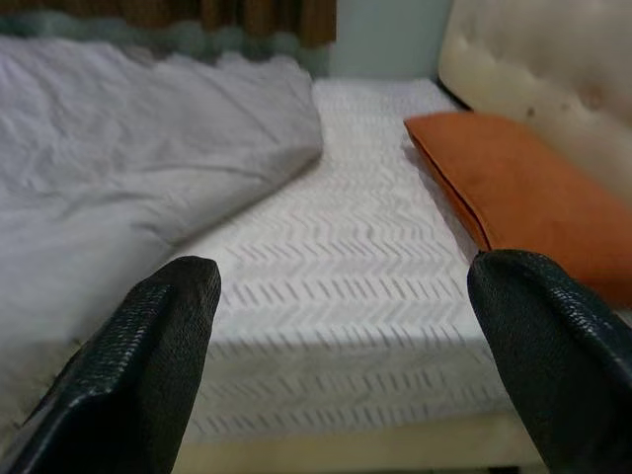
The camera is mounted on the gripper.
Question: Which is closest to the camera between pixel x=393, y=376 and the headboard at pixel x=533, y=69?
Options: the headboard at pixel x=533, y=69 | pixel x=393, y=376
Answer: pixel x=393, y=376

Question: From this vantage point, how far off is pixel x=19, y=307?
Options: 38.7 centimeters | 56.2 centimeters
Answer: 38.7 centimeters

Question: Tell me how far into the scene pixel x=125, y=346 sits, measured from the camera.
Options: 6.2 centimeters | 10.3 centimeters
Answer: 6.2 centimeters

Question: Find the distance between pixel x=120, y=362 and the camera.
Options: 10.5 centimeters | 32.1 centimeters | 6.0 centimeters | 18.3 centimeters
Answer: 6.0 centimeters

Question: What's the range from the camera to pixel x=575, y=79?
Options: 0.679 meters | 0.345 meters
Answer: 0.679 meters

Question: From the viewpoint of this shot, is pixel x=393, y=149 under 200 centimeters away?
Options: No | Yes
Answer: Yes

